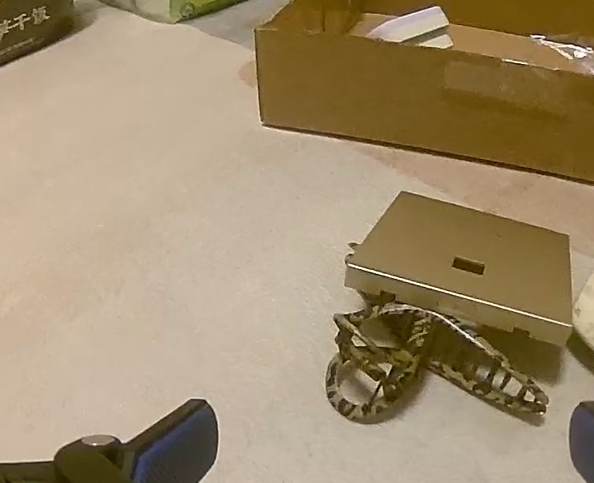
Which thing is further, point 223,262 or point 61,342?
point 223,262

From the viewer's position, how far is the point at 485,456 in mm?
194

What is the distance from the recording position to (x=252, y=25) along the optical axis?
499mm

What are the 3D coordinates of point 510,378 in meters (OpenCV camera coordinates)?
(0.076, 0.050, 0.205)

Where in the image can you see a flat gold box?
(464, 275)

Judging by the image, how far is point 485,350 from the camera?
0.668 feet

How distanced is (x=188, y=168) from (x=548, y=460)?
0.240 m

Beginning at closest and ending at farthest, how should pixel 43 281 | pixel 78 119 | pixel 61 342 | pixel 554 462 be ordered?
pixel 554 462 < pixel 61 342 < pixel 43 281 < pixel 78 119

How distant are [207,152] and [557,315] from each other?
22.0 cm

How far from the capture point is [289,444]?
205mm

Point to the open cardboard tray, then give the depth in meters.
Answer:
(533, 129), 0.300 meters

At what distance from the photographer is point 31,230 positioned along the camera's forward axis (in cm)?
30.4

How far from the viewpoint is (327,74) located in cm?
32.6

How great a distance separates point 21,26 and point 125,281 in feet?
1.148

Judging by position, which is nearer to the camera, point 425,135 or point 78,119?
point 425,135

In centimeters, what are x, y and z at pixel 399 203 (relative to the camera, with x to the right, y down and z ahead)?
(4.7, -1.7, 27.4)

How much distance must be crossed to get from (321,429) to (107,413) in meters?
0.082

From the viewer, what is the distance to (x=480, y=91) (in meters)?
0.297

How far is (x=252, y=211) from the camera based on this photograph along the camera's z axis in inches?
11.97
